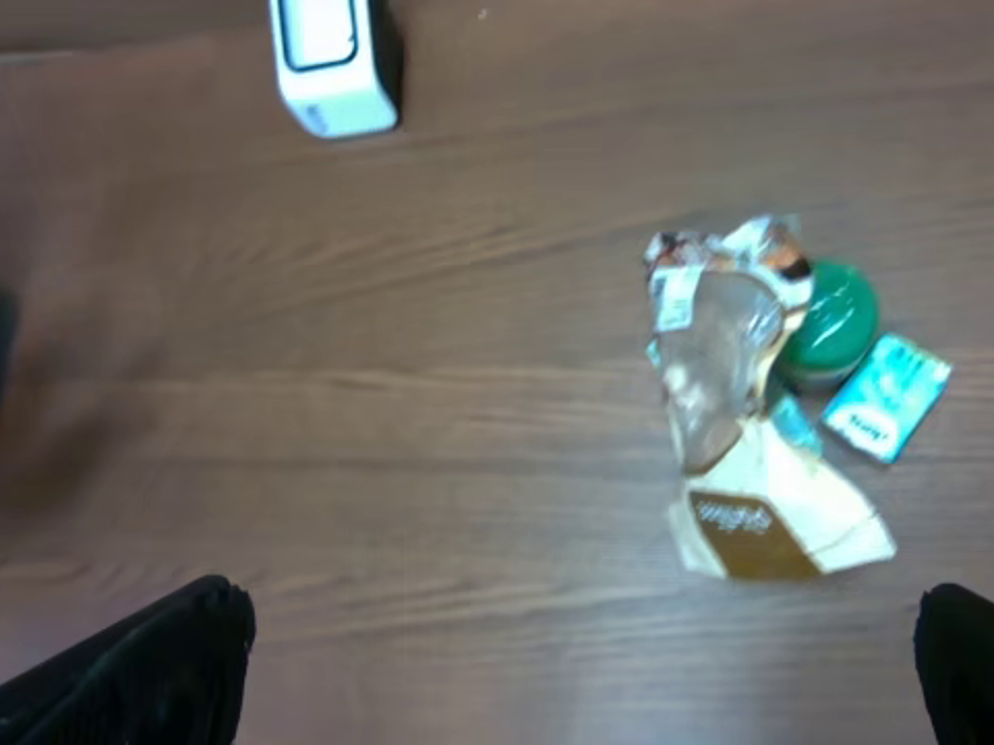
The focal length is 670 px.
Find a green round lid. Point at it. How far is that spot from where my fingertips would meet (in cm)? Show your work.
Where the fingertips would meet: at (595, 616), depth ~ 9.5 cm
Green round lid: at (831, 342), depth ~ 39.0 cm
Ahead = object depth - fingertip depth = 39.0 - 9.5 = 29.5 cm
Right of the fingertips ~ 13.7 cm
Down from the fingertips ~ -5.1 cm
Total distance = sqrt(ahead**2 + right**2 + down**2) = sqrt(29.5**2 + 13.7**2 + (-5.1)**2) = 32.9 cm
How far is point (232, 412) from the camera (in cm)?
57.6
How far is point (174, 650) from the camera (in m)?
0.079
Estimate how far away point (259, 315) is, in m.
0.593
